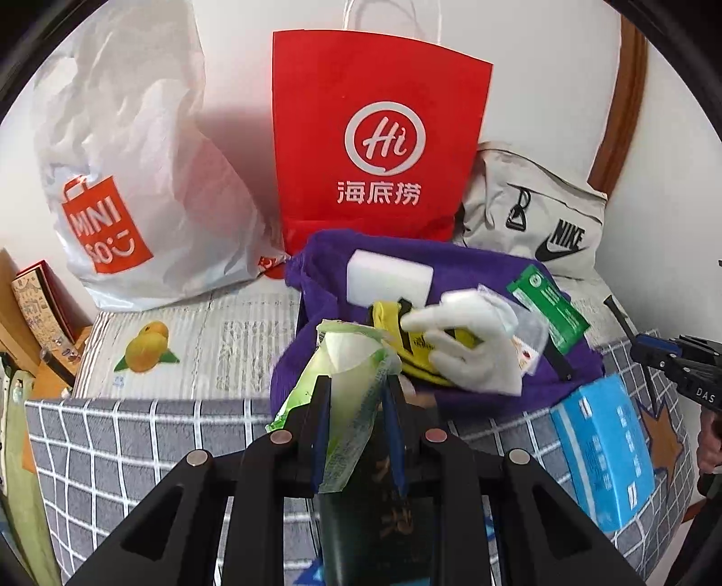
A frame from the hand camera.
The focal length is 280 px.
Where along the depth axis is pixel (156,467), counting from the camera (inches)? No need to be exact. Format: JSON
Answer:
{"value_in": 6}
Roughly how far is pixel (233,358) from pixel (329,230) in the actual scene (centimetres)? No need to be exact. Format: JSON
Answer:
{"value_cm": 18}
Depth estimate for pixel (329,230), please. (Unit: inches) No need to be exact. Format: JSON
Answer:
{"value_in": 13}
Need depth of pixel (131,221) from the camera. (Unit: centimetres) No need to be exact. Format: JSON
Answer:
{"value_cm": 16}
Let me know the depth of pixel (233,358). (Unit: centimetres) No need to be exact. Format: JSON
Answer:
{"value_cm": 24}
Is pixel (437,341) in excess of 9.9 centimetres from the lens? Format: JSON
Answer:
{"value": true}
